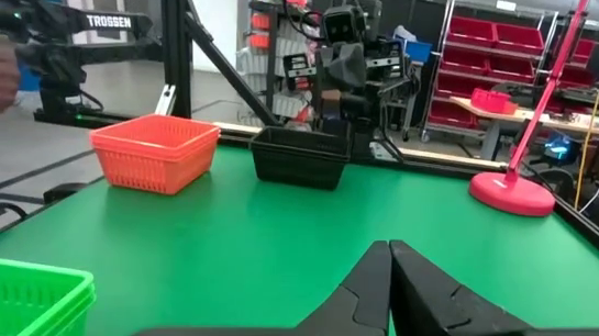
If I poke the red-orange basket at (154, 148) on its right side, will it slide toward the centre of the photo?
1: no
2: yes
1
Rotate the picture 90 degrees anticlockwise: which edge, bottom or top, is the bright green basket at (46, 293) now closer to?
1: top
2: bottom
2
